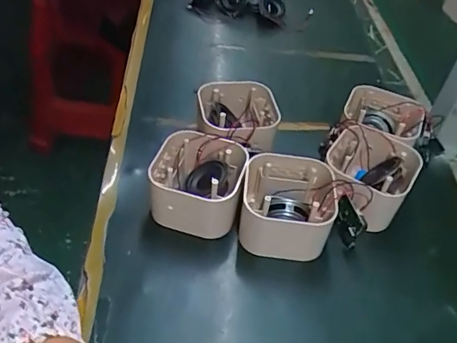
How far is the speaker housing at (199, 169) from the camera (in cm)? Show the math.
Endpoints: (206, 133), (181, 232)
Physical span ≈ 10.5 cm
Span in pixels = √((206 − 181)² + (232 − 133)²) = 102 px
Focal length ≈ 470 px
Distance = focal length × physical span ÷ span in pixels = 470 × 10.5 ÷ 102 = 48.4 cm
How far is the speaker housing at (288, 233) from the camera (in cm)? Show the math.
Endpoints: (288, 154), (288, 260)
Physical span ≈ 10.6 cm
Span in pixels = 260 − 154 = 106 px
Distance = focal length × physical span ÷ span in pixels = 470 × 10.6 ÷ 106 = 47.0 cm
